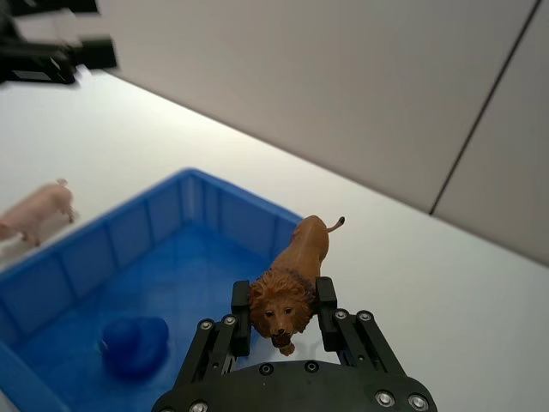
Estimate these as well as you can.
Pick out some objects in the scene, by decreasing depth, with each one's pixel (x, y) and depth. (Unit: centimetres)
- blue plastic bin: [176, 251], 38.0 cm
- pink pig figurine: [27, 217], 34.3 cm
- blue toy: [129, 348], 25.5 cm

